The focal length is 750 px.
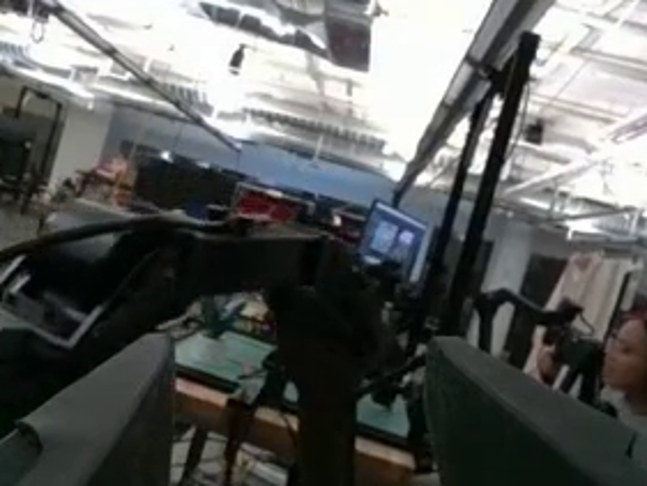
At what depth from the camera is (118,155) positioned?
18.277 ft

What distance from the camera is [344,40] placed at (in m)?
5.153

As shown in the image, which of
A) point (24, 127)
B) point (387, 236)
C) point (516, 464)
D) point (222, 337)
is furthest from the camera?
point (24, 127)

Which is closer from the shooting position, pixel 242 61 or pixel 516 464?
pixel 516 464

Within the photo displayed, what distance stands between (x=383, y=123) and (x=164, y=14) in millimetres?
1813

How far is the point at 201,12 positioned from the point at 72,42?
104.2 cm

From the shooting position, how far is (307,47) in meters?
5.387

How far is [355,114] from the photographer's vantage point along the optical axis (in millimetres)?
5584

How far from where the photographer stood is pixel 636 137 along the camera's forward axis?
5.302 metres

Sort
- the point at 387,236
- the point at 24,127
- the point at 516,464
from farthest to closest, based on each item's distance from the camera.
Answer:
the point at 24,127 > the point at 387,236 > the point at 516,464

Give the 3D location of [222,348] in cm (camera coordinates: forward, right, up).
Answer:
(213.2, -29.7, -30.5)

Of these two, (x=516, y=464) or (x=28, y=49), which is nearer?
(x=516, y=464)

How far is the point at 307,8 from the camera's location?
5326 millimetres

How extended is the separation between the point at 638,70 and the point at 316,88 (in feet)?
7.005

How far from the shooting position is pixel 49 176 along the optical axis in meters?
5.453

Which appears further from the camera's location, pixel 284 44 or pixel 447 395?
pixel 284 44

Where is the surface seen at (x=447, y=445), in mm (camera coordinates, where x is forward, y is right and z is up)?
(99, 16, -26)

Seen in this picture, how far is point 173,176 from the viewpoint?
5.527 meters

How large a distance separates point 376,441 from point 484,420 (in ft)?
5.472

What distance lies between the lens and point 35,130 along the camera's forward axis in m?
5.395

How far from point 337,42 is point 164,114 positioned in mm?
1421

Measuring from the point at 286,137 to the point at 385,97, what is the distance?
78.1cm

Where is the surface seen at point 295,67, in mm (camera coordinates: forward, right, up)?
(5549, -221, 1300)
